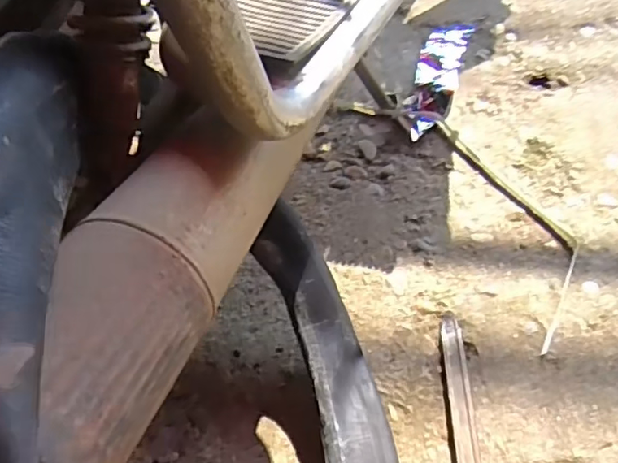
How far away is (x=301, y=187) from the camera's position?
86.9cm

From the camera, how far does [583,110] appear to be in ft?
3.01

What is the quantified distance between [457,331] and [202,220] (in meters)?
0.46

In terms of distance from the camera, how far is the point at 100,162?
1.280 ft

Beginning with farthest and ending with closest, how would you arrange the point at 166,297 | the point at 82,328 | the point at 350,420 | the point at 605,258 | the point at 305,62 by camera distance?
1. the point at 605,258
2. the point at 350,420
3. the point at 305,62
4. the point at 166,297
5. the point at 82,328

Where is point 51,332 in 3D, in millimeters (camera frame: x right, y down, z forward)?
(-111, 44, 256)

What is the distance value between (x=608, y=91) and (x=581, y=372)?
520 millimetres

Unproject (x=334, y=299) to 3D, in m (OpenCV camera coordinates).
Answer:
(0.029, 0.077, 0.653)

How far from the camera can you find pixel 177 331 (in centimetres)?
29.4

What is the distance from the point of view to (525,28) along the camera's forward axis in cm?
106.3

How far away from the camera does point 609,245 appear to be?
2.455 ft

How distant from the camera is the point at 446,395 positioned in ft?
2.14

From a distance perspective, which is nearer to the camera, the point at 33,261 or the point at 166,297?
the point at 33,261

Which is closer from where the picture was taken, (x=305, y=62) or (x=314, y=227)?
(x=305, y=62)

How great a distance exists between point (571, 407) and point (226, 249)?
0.49 m

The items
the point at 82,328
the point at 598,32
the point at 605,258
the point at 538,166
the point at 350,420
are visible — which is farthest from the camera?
the point at 598,32

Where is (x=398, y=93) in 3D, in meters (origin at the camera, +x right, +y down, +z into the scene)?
(0.153, -0.234, 0.972)

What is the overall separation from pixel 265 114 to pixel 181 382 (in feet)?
1.64

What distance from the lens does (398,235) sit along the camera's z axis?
79.3 centimetres

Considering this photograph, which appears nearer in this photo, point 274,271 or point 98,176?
point 98,176

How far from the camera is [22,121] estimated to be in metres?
0.30

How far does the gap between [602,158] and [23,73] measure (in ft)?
2.59

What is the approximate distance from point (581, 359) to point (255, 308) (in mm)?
403
